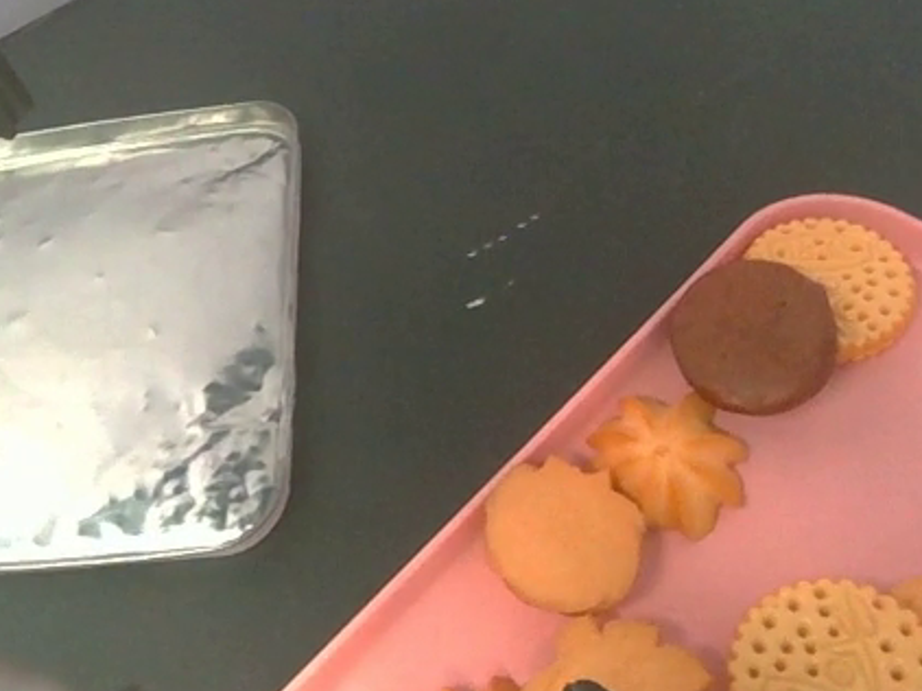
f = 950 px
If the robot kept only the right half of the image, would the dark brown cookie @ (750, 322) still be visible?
Yes

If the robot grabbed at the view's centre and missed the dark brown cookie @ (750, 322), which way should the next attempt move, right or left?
Right

